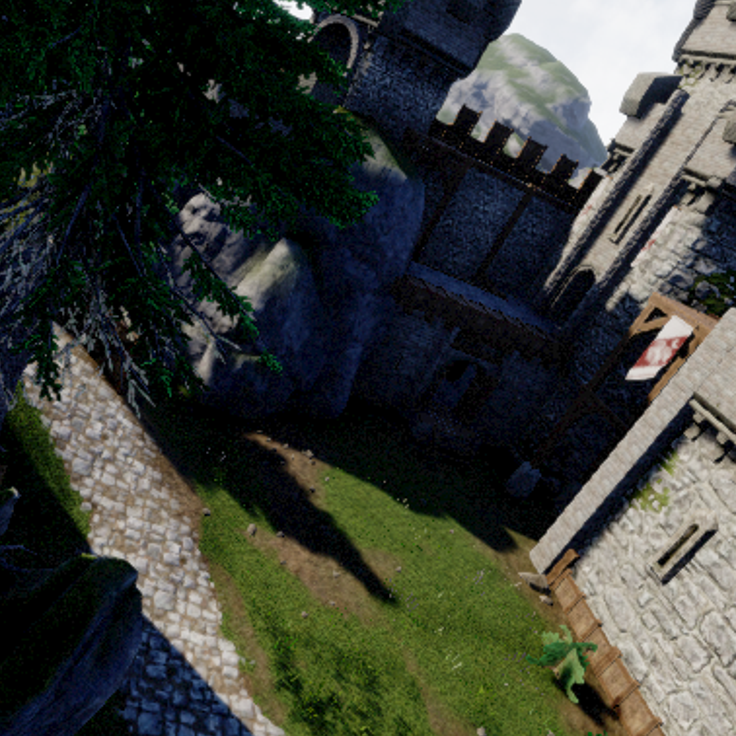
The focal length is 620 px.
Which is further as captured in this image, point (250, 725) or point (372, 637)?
point (372, 637)

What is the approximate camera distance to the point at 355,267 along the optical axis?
79.4ft

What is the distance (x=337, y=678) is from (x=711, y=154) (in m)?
23.1

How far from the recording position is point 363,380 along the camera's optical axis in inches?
1087

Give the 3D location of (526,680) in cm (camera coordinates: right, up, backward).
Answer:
(423, -865, -1918)

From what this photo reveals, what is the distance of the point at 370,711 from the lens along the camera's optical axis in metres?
15.5

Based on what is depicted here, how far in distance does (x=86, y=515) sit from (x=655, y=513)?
55.0ft

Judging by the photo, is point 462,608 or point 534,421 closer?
point 462,608

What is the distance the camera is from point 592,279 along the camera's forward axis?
3197 cm

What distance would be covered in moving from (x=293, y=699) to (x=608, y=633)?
11.2 m

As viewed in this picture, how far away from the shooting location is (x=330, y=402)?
25.0 m

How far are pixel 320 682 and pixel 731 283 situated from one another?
68.3 ft

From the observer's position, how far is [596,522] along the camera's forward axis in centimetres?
2272

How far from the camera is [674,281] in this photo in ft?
86.4

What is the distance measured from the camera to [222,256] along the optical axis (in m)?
22.4

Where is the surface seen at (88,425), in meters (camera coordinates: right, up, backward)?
(-7.75, -1.55, -16.41)

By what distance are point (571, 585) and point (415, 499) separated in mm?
5656

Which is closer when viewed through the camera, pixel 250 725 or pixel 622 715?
pixel 250 725

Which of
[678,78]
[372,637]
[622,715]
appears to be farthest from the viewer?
[678,78]

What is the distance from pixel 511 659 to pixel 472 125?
23.2 m

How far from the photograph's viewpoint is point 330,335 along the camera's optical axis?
78.8 ft

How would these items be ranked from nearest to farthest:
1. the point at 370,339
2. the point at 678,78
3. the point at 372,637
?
1. the point at 372,637
2. the point at 370,339
3. the point at 678,78

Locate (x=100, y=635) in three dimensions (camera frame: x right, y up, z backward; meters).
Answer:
(-3.00, -2.94, -6.82)
